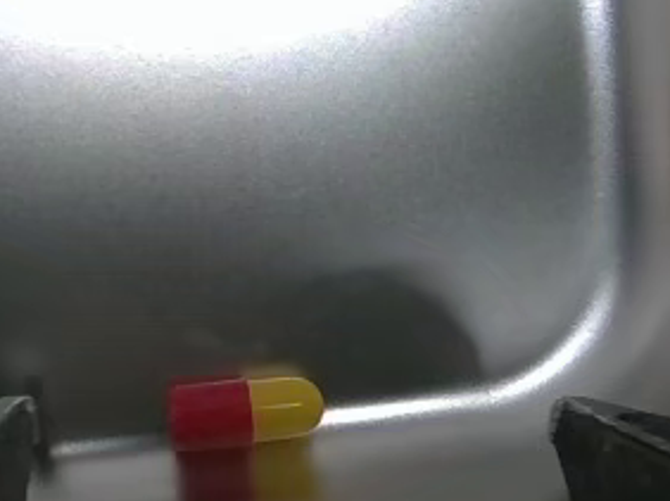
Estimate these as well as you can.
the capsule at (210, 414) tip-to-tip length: 1.8cm.
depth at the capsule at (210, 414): 11.2cm.
